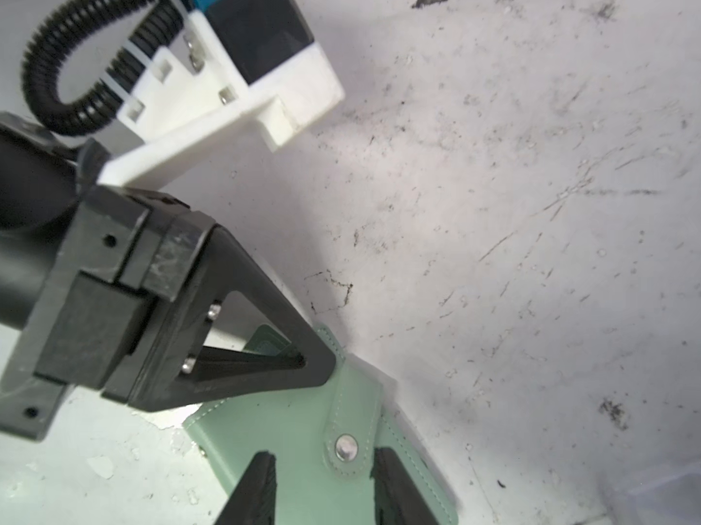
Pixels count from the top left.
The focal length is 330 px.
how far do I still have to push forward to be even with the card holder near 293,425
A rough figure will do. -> 5 centimeters
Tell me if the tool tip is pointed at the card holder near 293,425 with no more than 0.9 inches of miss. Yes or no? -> no
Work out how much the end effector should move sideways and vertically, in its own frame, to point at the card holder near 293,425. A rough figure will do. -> 1 centimeter to the left, then 4 centimeters down
